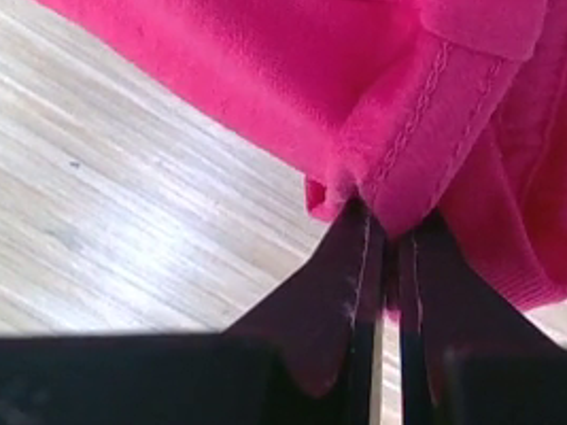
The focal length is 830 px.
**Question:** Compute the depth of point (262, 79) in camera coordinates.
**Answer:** Somewhere near 143 millimetres.

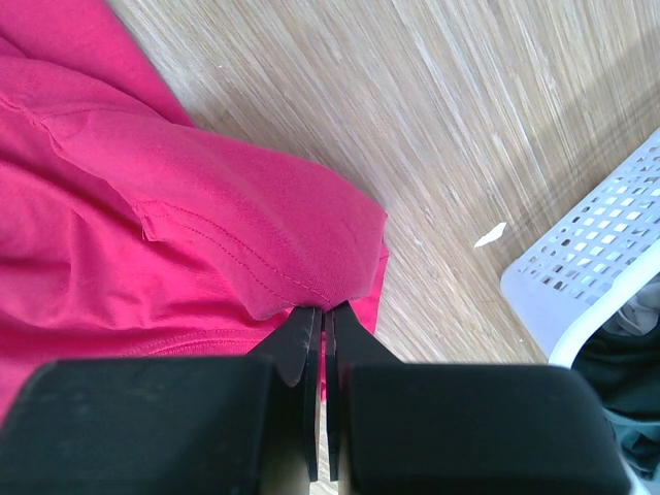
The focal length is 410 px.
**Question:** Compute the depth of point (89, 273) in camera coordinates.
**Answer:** Somewhere near 219 millimetres.

